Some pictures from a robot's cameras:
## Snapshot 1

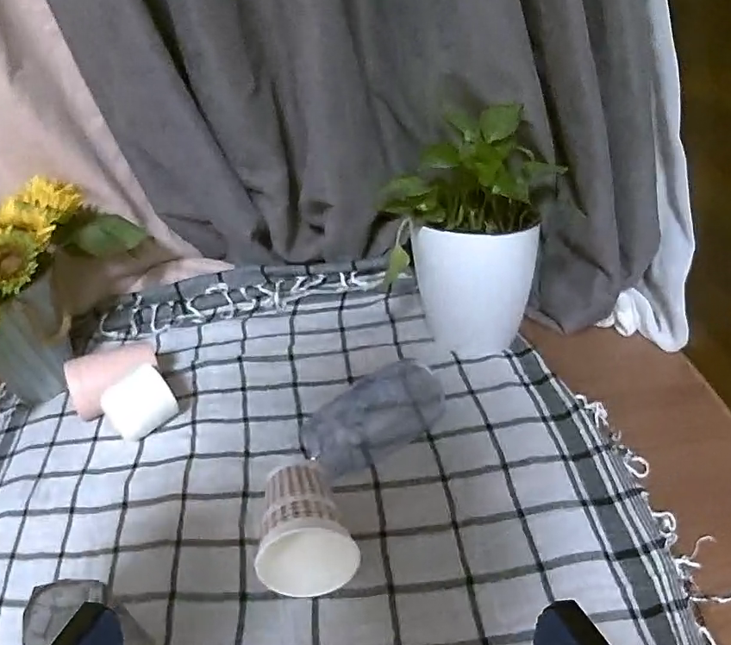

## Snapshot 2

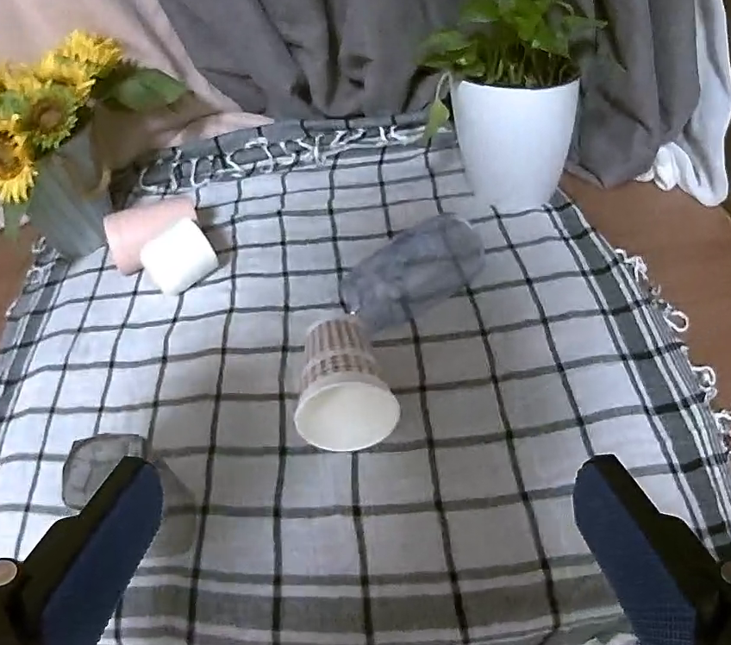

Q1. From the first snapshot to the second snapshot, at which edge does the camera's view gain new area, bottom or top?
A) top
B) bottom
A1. B

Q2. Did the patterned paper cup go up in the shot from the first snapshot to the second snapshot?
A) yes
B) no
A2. A

